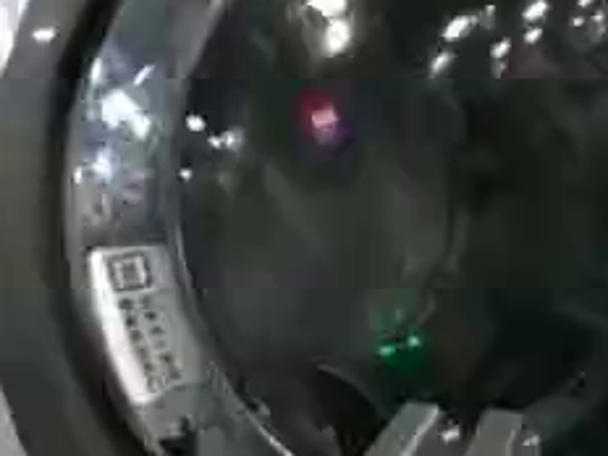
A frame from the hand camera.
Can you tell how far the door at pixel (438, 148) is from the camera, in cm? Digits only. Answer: 68.7
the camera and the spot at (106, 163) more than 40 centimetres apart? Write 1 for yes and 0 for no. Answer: 1
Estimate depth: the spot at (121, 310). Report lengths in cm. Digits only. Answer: 57.6
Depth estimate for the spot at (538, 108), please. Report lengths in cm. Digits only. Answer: 69.0
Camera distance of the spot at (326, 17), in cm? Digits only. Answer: 63.7
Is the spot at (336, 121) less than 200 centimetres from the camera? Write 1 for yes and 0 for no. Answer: 1
